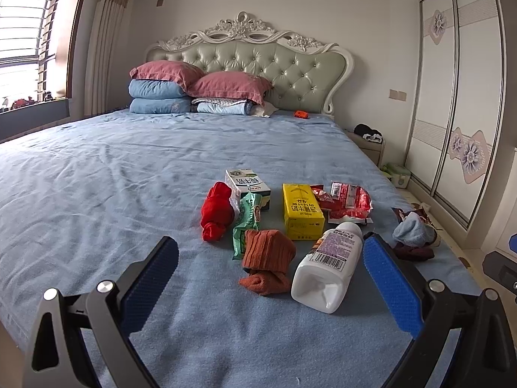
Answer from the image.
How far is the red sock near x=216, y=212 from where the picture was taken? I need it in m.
Approximately 0.286 m.
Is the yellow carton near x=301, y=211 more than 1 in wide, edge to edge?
Yes.
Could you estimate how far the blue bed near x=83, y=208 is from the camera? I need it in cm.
Approximately 30.3 cm.
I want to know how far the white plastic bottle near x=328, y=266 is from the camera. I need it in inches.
Approximately 7.2 in.
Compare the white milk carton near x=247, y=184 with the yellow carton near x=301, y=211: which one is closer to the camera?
The yellow carton.
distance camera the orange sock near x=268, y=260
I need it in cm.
Approximately 20.7 cm.
